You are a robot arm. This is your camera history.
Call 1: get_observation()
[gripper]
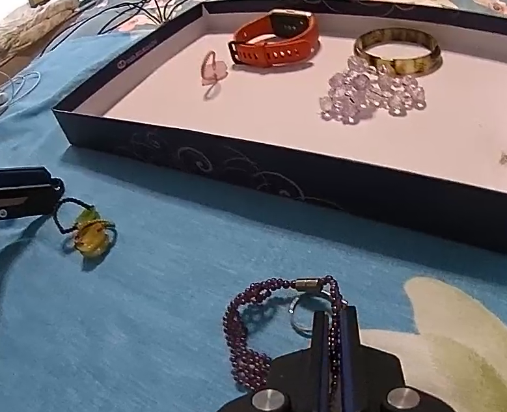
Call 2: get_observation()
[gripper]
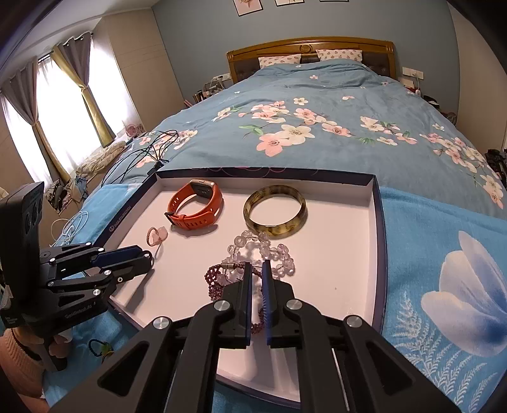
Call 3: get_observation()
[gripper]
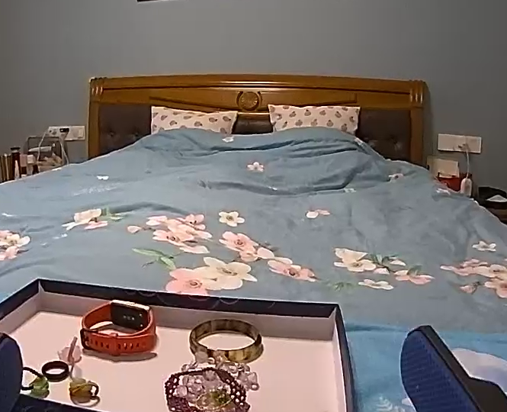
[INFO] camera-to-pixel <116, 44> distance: 2.472m
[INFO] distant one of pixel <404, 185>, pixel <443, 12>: pixel <443, 12>
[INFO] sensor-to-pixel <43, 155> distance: 2.554m
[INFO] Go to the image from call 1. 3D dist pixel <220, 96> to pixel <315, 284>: 0.167m
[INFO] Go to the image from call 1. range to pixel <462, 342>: 0.116m
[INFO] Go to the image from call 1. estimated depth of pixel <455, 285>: 0.132m
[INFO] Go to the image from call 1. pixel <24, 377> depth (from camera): 0.150m
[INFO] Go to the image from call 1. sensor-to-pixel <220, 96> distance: 0.267m
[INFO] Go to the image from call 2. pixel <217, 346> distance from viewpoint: 0.059m
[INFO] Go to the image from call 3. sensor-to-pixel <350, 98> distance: 2.275m
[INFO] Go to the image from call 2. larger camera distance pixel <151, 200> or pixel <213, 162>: pixel <213, 162>
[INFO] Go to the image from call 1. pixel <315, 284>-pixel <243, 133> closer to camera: pixel <315, 284>
